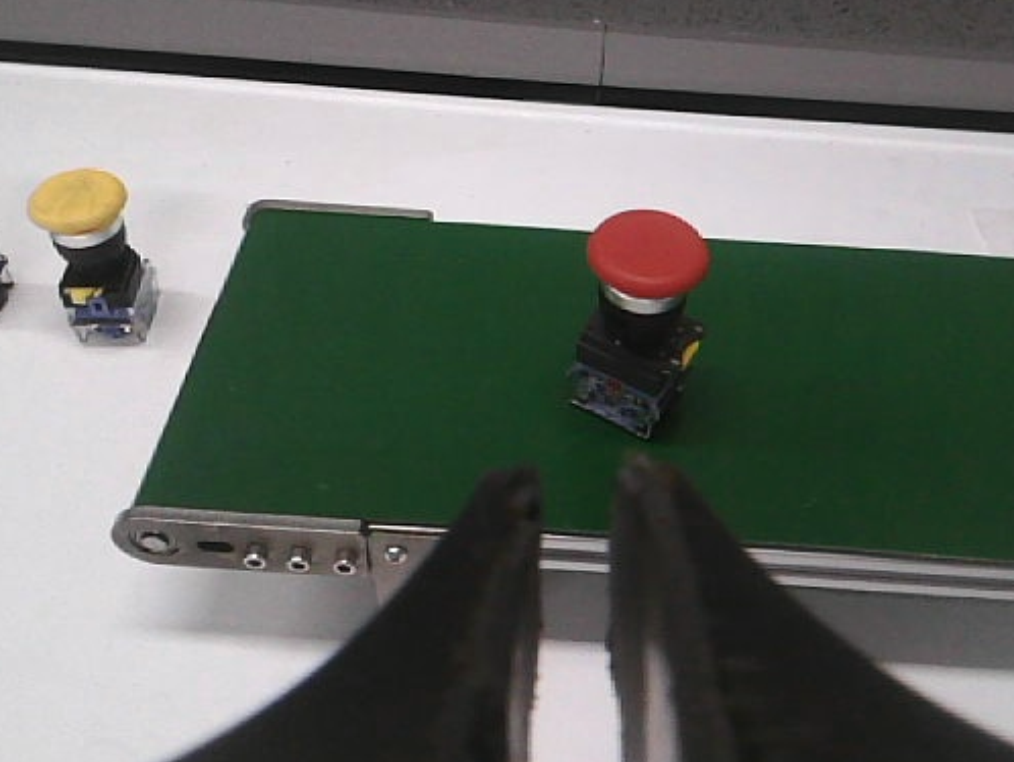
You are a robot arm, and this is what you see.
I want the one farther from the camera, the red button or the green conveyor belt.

the green conveyor belt

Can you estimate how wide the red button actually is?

Somewhere near 4 centimeters.

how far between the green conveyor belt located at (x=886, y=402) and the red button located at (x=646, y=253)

Best guess: 12 centimeters.

